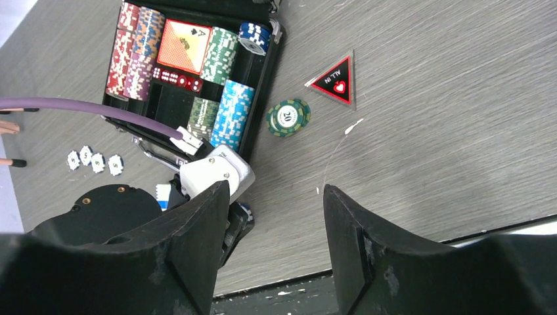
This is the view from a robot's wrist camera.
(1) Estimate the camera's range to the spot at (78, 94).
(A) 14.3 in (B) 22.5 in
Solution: (B) 22.5 in
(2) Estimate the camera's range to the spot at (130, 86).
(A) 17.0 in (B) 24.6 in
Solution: (A) 17.0 in
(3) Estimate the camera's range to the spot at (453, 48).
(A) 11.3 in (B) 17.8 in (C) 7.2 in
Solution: (A) 11.3 in
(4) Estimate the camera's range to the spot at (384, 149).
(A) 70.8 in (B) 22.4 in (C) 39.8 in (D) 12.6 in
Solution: (D) 12.6 in
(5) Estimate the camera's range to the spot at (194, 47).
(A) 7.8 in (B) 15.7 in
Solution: (B) 15.7 in
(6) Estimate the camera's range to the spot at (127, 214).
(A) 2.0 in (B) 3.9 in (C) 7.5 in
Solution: (C) 7.5 in
